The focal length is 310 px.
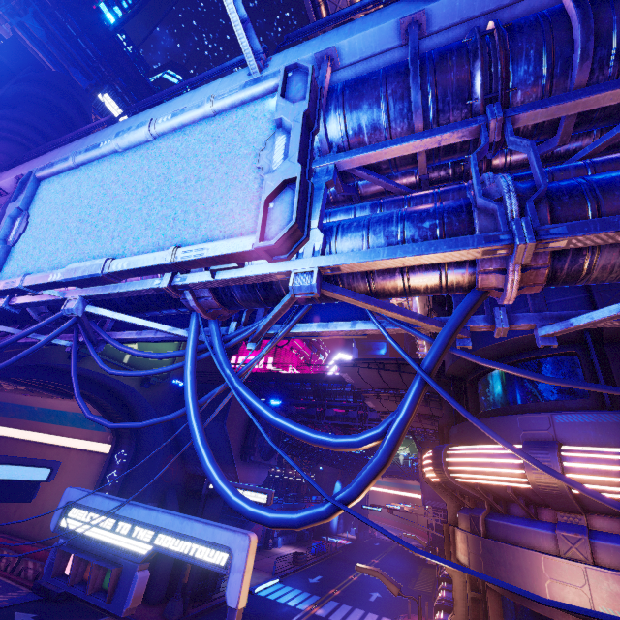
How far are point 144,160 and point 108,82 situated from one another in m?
43.5

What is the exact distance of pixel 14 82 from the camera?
16031 mm

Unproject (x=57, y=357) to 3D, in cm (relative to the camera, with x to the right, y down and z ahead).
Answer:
(-1360, 258, 1670)

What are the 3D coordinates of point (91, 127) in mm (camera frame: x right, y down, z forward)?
(-6794, -5679, 9641)

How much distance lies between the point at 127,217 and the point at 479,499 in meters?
9.40

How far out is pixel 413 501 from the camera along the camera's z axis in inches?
3132

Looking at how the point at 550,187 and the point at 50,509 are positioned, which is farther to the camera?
the point at 50,509

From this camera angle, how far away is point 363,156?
16.3 ft

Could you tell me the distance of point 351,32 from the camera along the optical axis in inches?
217

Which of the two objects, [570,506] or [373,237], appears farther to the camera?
[570,506]

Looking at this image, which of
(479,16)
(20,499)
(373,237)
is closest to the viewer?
(373,237)

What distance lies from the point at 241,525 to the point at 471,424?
122 ft

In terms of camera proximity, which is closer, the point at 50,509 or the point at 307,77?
the point at 307,77

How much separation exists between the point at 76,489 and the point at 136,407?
1696 cm

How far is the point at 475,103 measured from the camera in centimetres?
453

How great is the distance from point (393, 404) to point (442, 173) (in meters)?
14.3

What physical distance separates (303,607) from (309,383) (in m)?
19.9

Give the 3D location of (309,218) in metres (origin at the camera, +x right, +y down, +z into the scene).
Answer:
(-0.01, -1.14, 3.86)

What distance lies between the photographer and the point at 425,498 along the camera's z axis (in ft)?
111

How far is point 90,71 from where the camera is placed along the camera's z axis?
33.4 m

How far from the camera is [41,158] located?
943cm

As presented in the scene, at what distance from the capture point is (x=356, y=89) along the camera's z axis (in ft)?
16.8

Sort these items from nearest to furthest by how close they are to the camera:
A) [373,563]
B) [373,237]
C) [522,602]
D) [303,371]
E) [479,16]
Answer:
[373,237] → [479,16] → [522,602] → [373,563] → [303,371]
